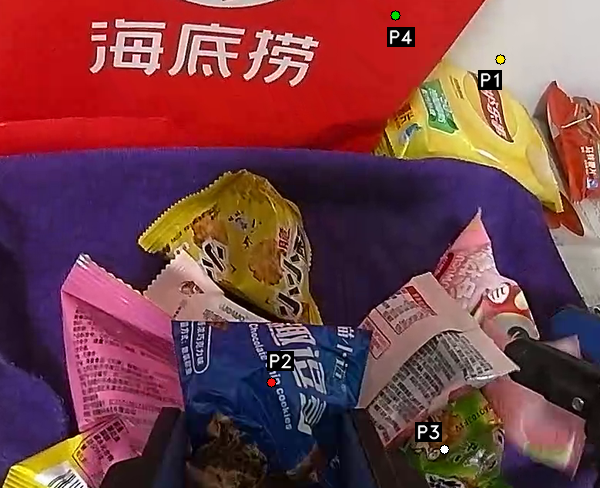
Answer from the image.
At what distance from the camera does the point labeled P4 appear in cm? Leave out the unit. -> 18.8
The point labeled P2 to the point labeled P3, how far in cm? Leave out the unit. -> 10.1
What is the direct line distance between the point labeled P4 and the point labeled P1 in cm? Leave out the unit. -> 25.1
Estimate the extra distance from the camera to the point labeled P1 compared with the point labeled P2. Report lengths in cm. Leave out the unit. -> 27.4
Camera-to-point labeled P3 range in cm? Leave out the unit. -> 17.0
